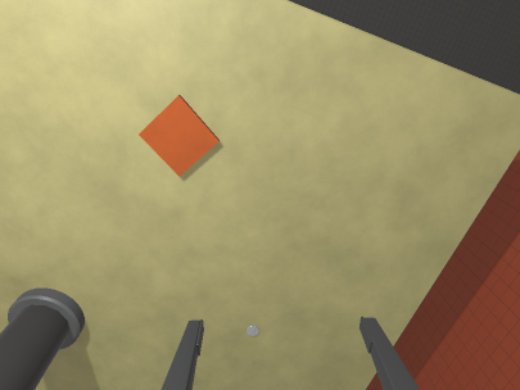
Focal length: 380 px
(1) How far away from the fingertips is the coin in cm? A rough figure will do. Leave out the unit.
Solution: 38
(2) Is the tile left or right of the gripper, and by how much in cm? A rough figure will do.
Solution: 9 left
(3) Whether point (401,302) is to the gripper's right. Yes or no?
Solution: yes
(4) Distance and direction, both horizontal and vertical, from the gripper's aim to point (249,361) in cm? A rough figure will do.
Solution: 2 left, 32 down
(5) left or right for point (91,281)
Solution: left
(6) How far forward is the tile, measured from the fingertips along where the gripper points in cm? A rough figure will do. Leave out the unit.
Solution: 28
